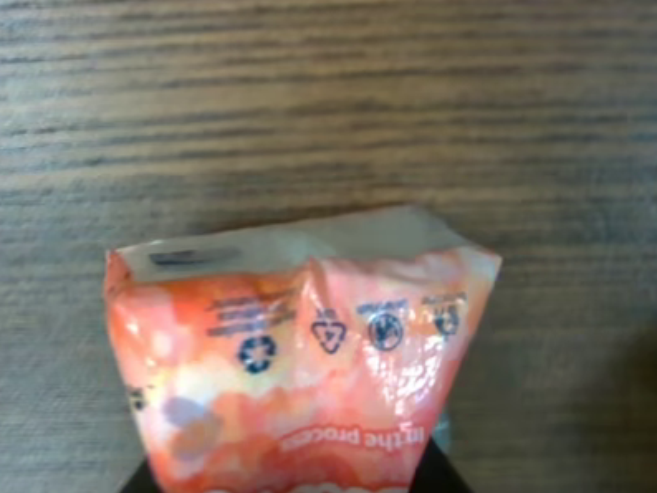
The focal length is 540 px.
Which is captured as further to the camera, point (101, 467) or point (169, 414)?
point (101, 467)

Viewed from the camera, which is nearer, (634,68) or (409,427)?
(409,427)

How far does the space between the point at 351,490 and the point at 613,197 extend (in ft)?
0.23

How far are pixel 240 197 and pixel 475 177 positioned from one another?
4.2cm

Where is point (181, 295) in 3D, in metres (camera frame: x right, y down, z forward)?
(-0.018, 0.006, 0.066)

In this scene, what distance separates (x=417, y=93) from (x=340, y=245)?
3.4 centimetres

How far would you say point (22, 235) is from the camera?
9.6cm

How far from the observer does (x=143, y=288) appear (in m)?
0.07

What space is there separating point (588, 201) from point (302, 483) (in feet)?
0.23

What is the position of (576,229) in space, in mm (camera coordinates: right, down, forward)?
(45, -3, 98)

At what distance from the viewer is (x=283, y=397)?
67mm

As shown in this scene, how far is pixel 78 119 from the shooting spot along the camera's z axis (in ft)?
0.30

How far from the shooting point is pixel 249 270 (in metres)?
0.07

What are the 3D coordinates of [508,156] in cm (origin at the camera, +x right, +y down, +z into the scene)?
(3.1, -1.6, 9.5)

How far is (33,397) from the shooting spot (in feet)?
0.34

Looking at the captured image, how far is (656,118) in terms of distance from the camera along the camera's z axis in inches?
3.72

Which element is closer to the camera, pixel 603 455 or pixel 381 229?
pixel 381 229

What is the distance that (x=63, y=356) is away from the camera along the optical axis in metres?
0.10

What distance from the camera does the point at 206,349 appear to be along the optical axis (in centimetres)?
6.6

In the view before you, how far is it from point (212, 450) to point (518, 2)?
84 mm
